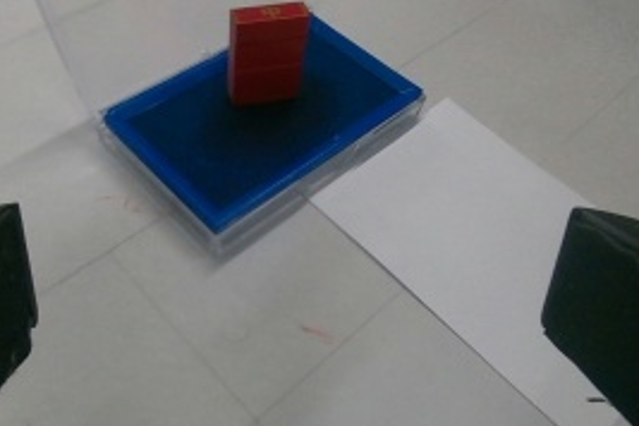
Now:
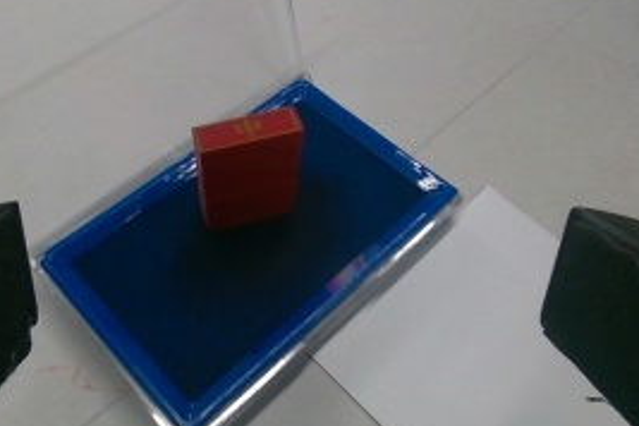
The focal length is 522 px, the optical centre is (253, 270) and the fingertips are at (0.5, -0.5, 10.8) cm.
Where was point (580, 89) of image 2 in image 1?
[523, 39]
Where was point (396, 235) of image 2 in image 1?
[375, 118]
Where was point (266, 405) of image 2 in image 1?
[274, 227]
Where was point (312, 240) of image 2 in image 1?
[311, 116]
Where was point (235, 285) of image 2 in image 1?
[253, 140]
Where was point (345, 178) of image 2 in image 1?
[337, 78]
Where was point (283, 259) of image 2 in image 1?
[289, 126]
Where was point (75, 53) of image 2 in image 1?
out of view
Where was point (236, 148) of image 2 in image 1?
[261, 24]
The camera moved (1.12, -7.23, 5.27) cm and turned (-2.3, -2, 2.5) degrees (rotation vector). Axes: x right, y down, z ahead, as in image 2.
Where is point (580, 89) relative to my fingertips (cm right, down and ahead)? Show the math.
In image 1: (523, 39)
Lens distortion: small
With the camera's turn undone = (523, 39) rotated by (2.3, 2, -2.5) degrees = (541, -4)
Disparity in y = -4 - 89 = -93 px
Pixels from centre = -4 - 270 = -274 px
Depth = (focal length * move down - pixels from centre * move ahead) / disparity = (522 * (-7.23) - (-274) * 5.27) / (-93) = (-3774.06 - (-1443.98)) / (-93) = -2330.08 / (-93) = 25.1 cm
Right of the camera: about 15.9 cm
Down from the camera: about -8.8 cm
From the fingertips = (right, down, depth) - fingertips = (15.9, -8.8, 25.1) - (0.5, -0.5, 10.8) = (15.4, -8.3, 14.3) cm
Would closing now pinch that exact spot? no
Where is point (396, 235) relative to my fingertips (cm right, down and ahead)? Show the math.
In image 1: (375, 118)
Lens distortion: small
With the camera's turn undone = (375, 118) rotated by (2.3, 2, -2.5) degrees = (389, 88)
Disparity in y = 88 - 235 = -147 px
Pixels from centre = 88 - 270 = -182 px
Depth = (focal length * move down - pixels from centre * move ahead) / disparity = (522 * (-7.23) - (-182) * 5.27) / (-147) = (-3774.06 - (-959.14)) / (-147) = -2814.92 / (-147) = 19.1 cm
Right of the camera = (x - centre x) * depth / focal length = (396 - 253) * 19.1 / 522 = 5.2 cm
Down from the camera = (y - centre y) * depth / focal length = (235 - 270) * 19.1 / 522 = -1.3 cm
From the fingertips = (right, down, depth) - fingertips = (5.2, -1.3, 19.1) - (0.5, -0.5, 10.8) = (4.7, -0.8, 8.3) cm
Would closing now pinch that exact spot? no
